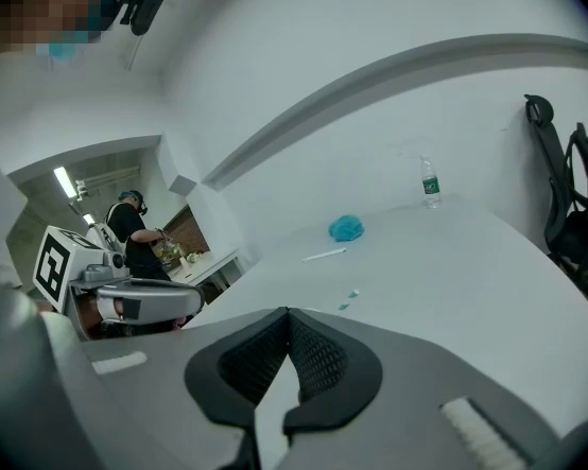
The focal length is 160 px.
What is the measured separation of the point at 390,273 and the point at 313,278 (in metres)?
0.219

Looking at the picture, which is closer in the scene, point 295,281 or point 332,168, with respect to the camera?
point 295,281

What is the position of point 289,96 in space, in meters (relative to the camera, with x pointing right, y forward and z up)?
(-0.023, 0.733, 0.782)

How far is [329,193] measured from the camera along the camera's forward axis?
3.301 ft

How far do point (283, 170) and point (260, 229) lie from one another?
0.587 m

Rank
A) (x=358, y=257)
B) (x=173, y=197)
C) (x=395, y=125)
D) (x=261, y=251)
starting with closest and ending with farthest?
(x=358, y=257) < (x=395, y=125) < (x=261, y=251) < (x=173, y=197)

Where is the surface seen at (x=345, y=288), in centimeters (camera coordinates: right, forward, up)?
(12.8, 38.1, -13.2)

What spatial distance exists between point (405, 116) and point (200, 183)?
1.689 m

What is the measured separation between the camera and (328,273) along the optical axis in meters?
0.476

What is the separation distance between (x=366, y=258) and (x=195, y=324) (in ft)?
1.965

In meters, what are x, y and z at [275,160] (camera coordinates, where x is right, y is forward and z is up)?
(-0.133, 1.091, 0.538)

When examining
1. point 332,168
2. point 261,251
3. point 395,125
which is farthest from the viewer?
point 261,251

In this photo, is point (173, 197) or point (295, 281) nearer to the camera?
point (295, 281)

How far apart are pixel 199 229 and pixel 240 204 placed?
1058mm

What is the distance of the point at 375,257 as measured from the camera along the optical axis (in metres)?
0.445

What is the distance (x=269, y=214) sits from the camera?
131.7 centimetres

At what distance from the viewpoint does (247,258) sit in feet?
5.557

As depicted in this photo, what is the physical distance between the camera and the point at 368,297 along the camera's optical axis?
0.319 meters

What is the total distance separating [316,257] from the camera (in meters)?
0.603

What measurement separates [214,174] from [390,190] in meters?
1.431

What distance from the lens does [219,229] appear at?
4.831 feet

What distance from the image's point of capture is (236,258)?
1.416 metres

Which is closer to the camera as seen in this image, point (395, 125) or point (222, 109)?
point (395, 125)
